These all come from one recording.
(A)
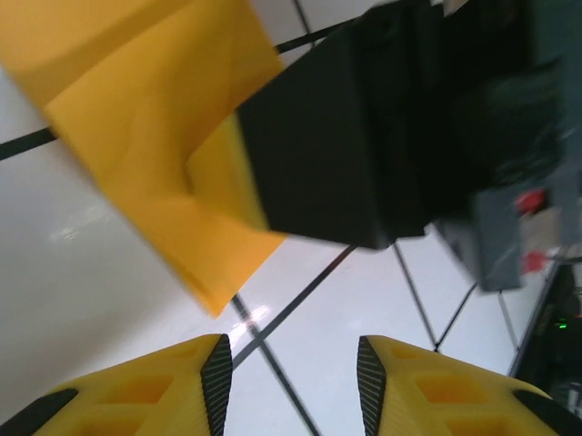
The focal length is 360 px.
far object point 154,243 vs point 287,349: Point 287,349.
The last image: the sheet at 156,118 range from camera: 12.4 cm.
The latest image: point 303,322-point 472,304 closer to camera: Point 303,322.
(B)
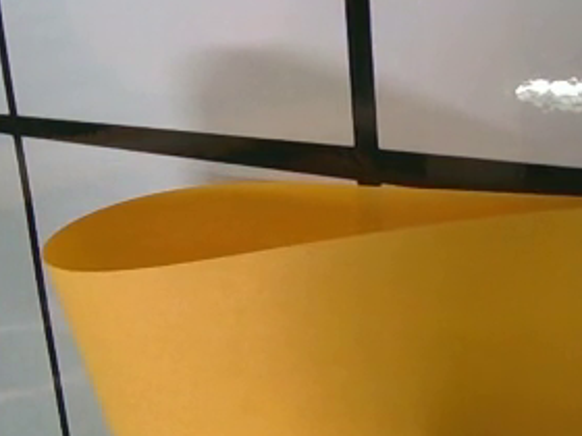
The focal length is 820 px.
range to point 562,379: 7.4 cm.
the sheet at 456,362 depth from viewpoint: 8.0 cm.
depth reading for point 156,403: 10.2 cm.
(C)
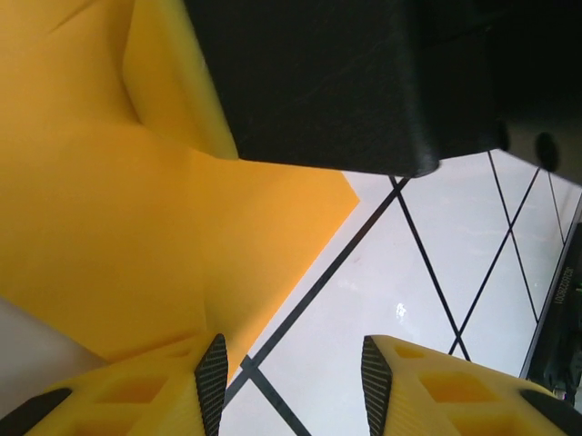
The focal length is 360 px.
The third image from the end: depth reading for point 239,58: 14.7 cm.
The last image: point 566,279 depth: 32.9 cm.
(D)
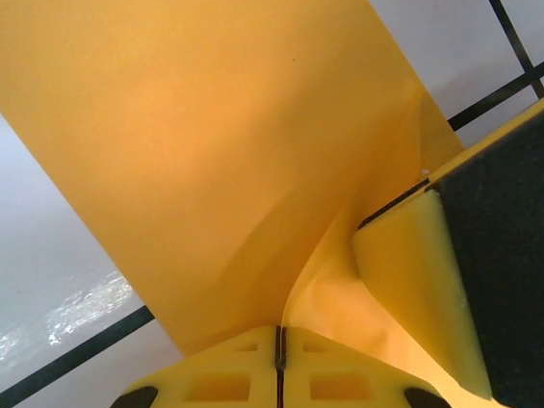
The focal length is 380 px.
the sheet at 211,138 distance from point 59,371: 6.4 cm.
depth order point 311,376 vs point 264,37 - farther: Point 264,37.
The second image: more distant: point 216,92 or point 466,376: Point 216,92.
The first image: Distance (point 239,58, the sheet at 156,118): 4.7 cm.
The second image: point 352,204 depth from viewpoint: 9.7 cm.
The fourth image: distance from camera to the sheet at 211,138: 9.5 cm.
